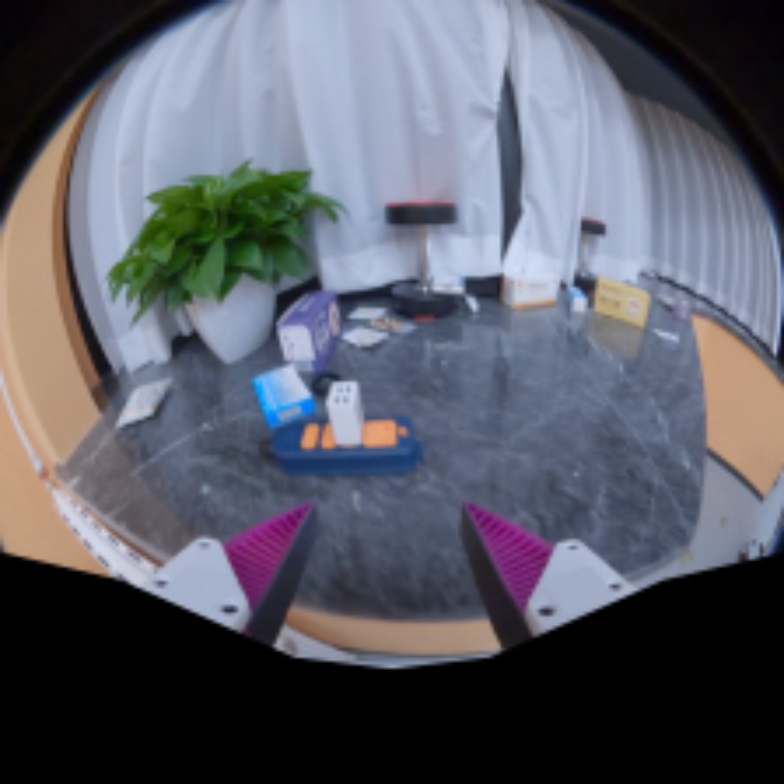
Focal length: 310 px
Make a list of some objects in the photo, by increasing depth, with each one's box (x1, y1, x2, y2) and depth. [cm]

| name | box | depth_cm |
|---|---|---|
| white block | [326, 382, 364, 448] | 31.0 |
| blue toy boat | [273, 416, 420, 476] | 33.2 |
| green potted plant | [108, 161, 343, 364] | 37.1 |
| blue and white box | [252, 364, 315, 427] | 42.7 |
| white packet | [116, 378, 172, 427] | 44.6 |
| purple box | [276, 290, 340, 371] | 47.6 |
| white packet | [343, 329, 388, 346] | 61.7 |
| yellow box | [595, 276, 651, 329] | 64.6 |
| black round stool | [385, 203, 458, 318] | 66.9 |
| blue and white box | [570, 287, 588, 312] | 70.2 |
| white cardboard box | [500, 273, 560, 308] | 73.2 |

